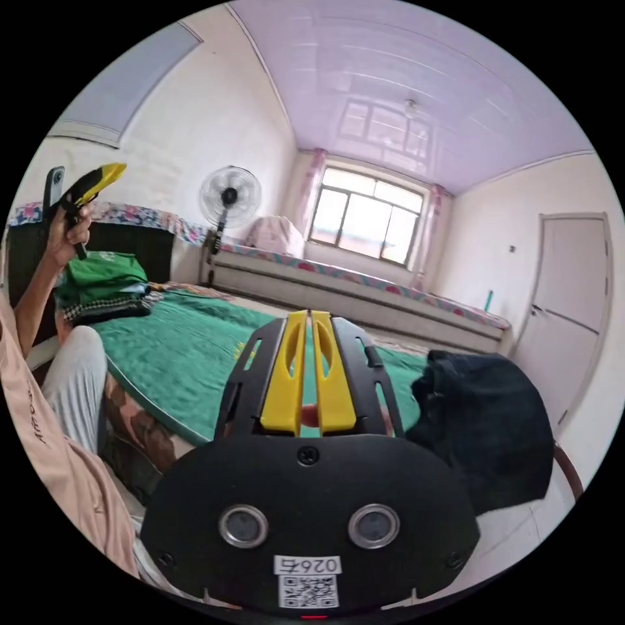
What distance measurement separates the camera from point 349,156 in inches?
141.25

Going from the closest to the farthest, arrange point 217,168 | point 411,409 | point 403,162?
point 411,409
point 217,168
point 403,162

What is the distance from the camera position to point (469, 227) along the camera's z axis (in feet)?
9.534

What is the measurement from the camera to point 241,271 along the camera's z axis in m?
2.072

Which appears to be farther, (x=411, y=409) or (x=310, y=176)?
(x=310, y=176)

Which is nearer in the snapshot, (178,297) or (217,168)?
(178,297)

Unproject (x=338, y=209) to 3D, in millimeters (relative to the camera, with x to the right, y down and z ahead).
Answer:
(573, -2728, 4156)

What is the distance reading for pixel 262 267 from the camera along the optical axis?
2.034 m

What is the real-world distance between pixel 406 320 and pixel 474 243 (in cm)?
282.2

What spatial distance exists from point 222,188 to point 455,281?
4.441m

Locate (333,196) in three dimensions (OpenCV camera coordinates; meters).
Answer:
(0.445, -3.059, 4.078)

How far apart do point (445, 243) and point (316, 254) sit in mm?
3386

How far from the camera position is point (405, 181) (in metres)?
3.698

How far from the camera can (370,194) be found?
13.091 ft

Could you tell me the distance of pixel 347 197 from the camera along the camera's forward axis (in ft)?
13.305

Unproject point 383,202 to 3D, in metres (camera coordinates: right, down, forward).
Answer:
(1.743, -2.954, 4.015)

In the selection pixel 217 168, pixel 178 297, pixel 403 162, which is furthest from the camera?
pixel 403 162

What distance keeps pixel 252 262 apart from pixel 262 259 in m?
0.138

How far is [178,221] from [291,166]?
147.41 inches

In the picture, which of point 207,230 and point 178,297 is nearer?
point 178,297

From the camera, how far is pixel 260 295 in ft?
6.983

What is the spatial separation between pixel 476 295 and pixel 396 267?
2063 mm

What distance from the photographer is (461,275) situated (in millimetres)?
3161
